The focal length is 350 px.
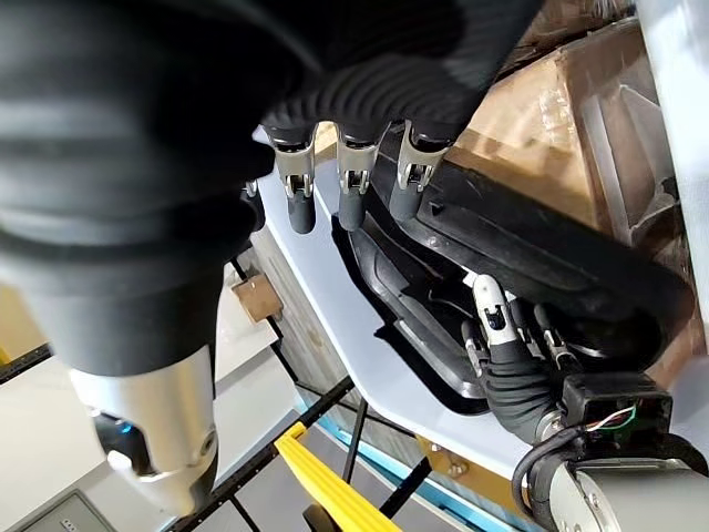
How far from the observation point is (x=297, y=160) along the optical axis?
0.449ft

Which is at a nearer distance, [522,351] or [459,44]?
[459,44]

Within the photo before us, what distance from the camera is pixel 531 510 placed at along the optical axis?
217 millimetres

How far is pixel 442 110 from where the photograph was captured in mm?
85

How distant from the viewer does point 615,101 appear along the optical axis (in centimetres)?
23.6

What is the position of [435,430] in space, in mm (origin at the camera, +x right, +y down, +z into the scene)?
(109, 165, 389)

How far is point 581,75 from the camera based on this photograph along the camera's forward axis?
0.737 feet

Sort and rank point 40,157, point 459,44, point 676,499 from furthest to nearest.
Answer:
point 676,499, point 459,44, point 40,157

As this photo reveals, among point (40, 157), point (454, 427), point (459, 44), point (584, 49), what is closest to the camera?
point (40, 157)

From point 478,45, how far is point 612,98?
0.24m

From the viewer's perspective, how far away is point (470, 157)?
0.975 feet

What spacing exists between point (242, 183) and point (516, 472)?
0.25 m

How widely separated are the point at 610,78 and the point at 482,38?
24.7 centimetres

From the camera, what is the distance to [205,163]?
51mm

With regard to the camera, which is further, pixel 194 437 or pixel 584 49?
pixel 584 49

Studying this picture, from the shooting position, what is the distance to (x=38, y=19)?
0.117 feet

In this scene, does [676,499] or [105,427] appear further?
[676,499]

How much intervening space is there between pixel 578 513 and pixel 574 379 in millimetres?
75

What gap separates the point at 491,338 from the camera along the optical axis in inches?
10.62

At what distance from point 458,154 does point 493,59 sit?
0.25 m

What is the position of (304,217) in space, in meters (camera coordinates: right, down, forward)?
(-0.017, -0.033, 0.176)

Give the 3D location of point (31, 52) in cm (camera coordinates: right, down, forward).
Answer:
(-3.3, -2.5, 3.7)

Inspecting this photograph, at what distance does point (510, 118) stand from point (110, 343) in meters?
0.29
